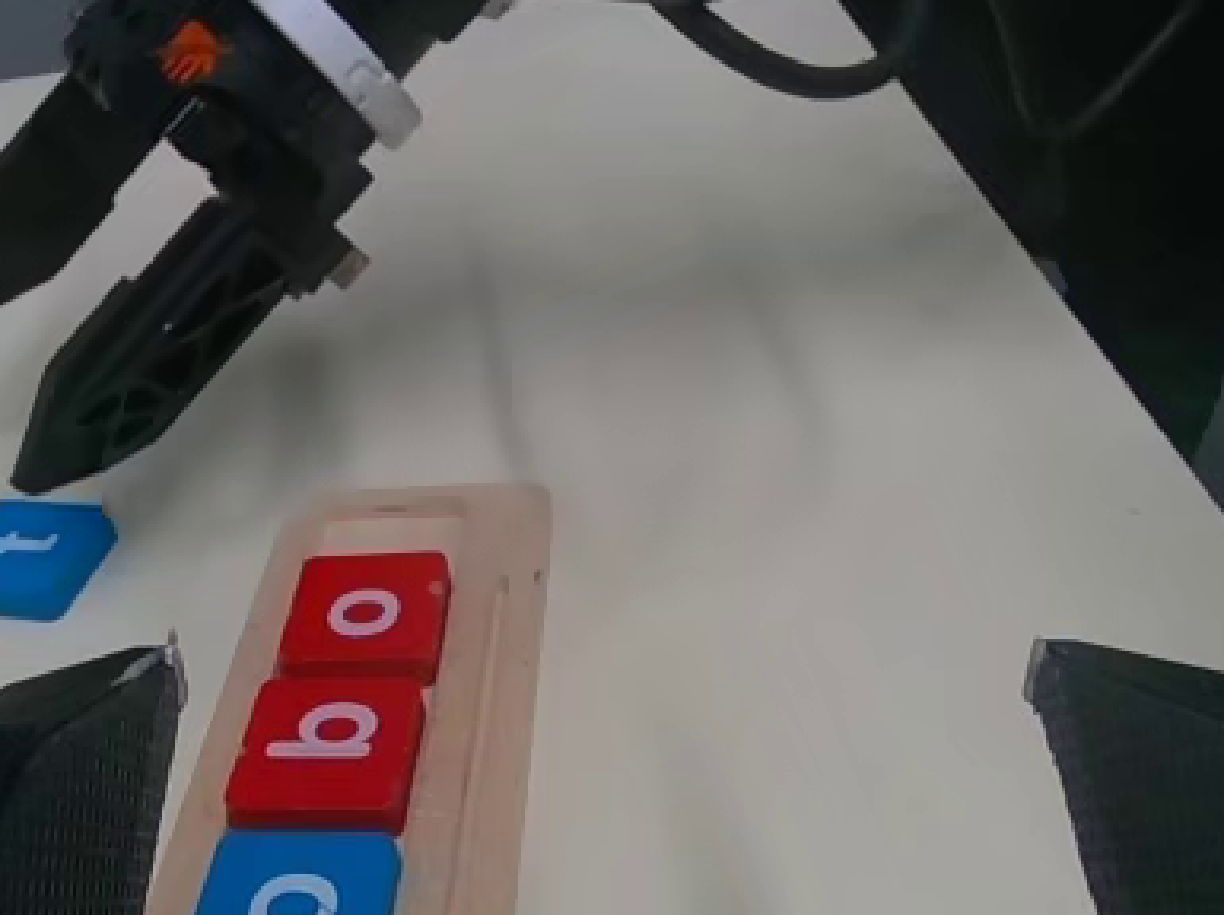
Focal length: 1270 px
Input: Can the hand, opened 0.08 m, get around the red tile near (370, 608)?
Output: yes
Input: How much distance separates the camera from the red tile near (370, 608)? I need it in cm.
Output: 27.2 cm
